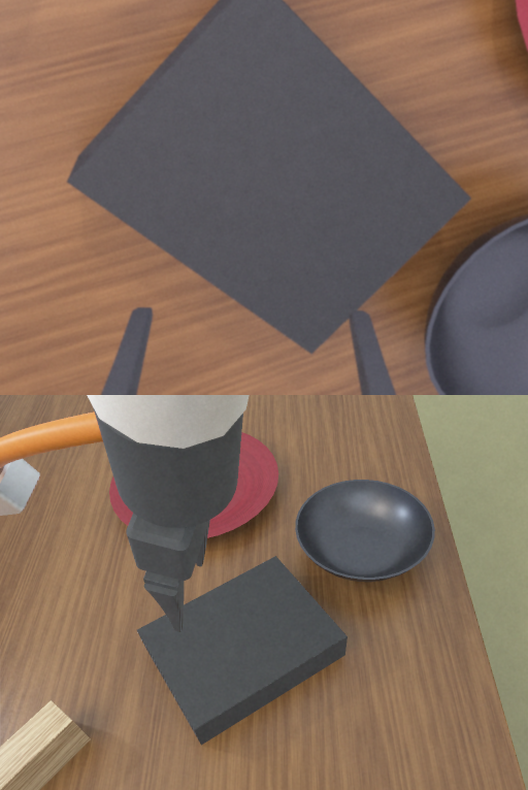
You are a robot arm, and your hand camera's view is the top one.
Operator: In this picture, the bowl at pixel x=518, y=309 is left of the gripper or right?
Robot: right
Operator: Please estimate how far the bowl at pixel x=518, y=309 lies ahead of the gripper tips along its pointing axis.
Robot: 164 mm
